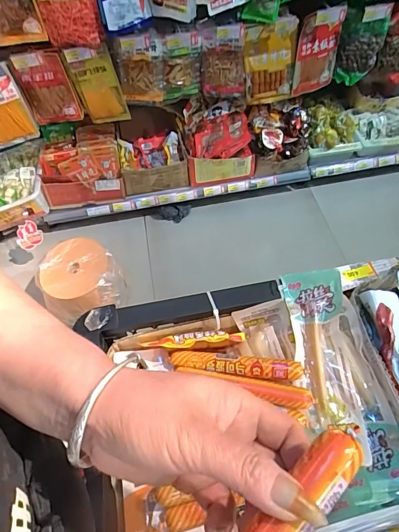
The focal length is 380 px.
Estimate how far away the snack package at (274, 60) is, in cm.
135.1
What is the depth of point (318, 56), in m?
1.329
